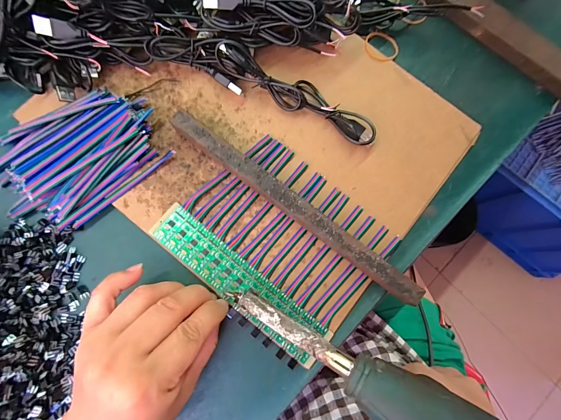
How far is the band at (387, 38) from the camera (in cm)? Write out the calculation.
Edges: (364, 47), (398, 47)
Real span ≈ 3.2 cm
Apparent span = 398 − 364 = 34 px
Focal length ≈ 300 px
Depth = focal length × real span / apparent span = 300 × 3.2 / 34 = 28.2 cm
